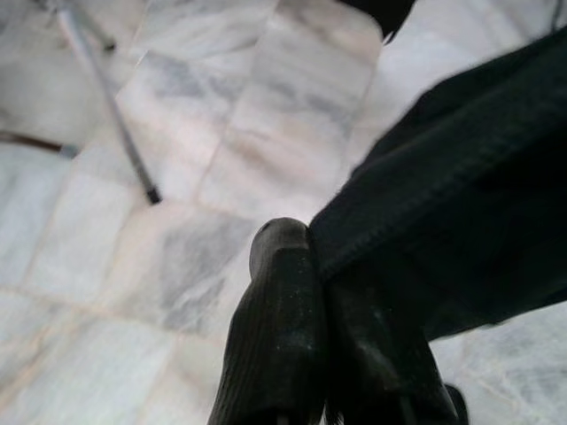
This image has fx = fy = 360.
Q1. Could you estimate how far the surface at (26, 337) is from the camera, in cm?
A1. The depth is 63.5 centimeters.

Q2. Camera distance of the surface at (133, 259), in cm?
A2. It's roughly 69.9 centimeters from the lens.

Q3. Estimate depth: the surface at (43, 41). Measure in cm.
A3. It's about 89.1 centimeters away.

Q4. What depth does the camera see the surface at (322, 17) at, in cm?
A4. It's roughly 98.1 centimeters from the lens.

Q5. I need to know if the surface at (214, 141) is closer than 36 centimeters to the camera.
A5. nope

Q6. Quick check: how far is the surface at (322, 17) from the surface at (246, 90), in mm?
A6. Close to 329 millimeters.

